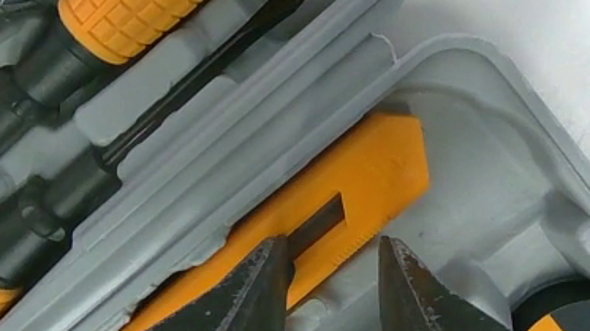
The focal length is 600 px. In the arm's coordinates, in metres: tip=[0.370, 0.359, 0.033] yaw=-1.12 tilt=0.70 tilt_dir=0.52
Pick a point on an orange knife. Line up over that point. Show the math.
Orange knife: at (358, 170)
Going straight down, the gripper lands at: (321, 249)
Gap right in the picture ≈ 0.009 m
Gap up in the picture ≈ 0.020 m
Picture right, in the arm's axes = (cos(yaw), sin(yaw)) = (cos(-1.12), sin(-1.12)) = (0.436, -0.900)
Picture up, in the arm's axes = (-sin(yaw), cos(yaw)) = (0.900, 0.436)
Move = gap right · picture right + gap up · picture up = 0.009 · (0.436, -0.900) + 0.020 · (0.900, 0.436) = (0.022, 0.001) m
Goal = tip + move = (0.370, 0.359) + (0.022, 0.001) = (0.392, 0.360) m
Distance to move = √(0.022² + 0.001²) = 0.022 m
Already lined up (within 0.02 m)? 0.022 ≥ 0.02, so no
